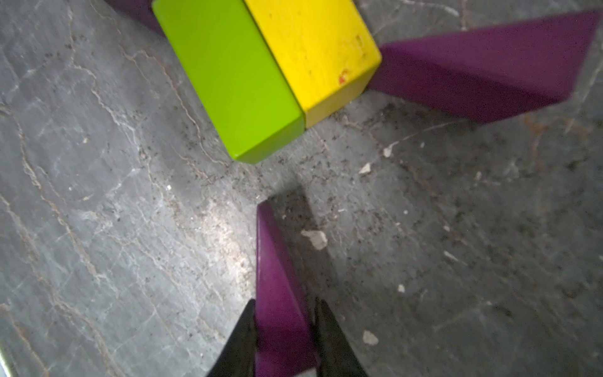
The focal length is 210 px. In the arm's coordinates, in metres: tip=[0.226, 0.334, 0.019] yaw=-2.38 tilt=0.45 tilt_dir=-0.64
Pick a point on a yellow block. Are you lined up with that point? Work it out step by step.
Yellow block: at (317, 35)
Where the gripper would land: (292, 309)
Error right in the image ~ 0.010 m
Error up in the image ~ 0.099 m
Image right, in the arm's axes = (cos(yaw), sin(yaw)) = (cos(-2.38), sin(-2.38)) = (-0.724, -0.690)
Image up, in the arm's axes = (-sin(yaw), cos(yaw)) = (0.690, -0.724)
Move = error right * image right + error up * image up = 0.010 * (-0.724, -0.690) + 0.099 * (0.690, -0.724) = (0.061, -0.079) m
Goal = tip + move = (0.226, 0.334) + (0.061, -0.079) = (0.287, 0.255) m
Distance to move = sqrt(0.061**2 + (-0.079)**2) = 0.100 m
Lined up (within 0.02 m)? 0.100 >= 0.02, so no
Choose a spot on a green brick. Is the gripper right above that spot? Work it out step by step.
Green brick: at (212, 32)
Where the gripper would land: (292, 309)
Error right in the image ~ -0.026 m
Error up in the image ~ 0.101 m
Image right, in the arm's axes = (cos(yaw), sin(yaw)) = (cos(-2.38), sin(-2.38)) = (-0.724, -0.690)
Image up, in the arm's axes = (-sin(yaw), cos(yaw)) = (0.690, -0.724)
Move = error right * image right + error up * image up = -0.026 * (-0.724, -0.690) + 0.101 * (0.690, -0.724) = (0.089, -0.055) m
Goal = tip + move = (0.226, 0.334) + (0.089, -0.055) = (0.315, 0.279) m
Distance to move = sqrt(0.089**2 + (-0.055)**2) = 0.105 m
Lined up (within 0.02 m)? 0.105 >= 0.02, so no
